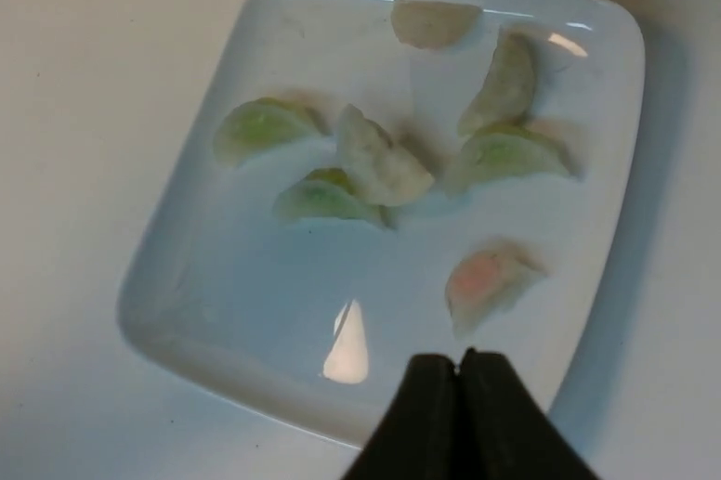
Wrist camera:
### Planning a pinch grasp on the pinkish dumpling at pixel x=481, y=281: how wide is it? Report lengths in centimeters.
2.9 cm

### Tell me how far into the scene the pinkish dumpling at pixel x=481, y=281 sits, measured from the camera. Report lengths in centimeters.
38.6 cm

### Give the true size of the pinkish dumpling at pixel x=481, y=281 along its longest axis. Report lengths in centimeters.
4.4 cm

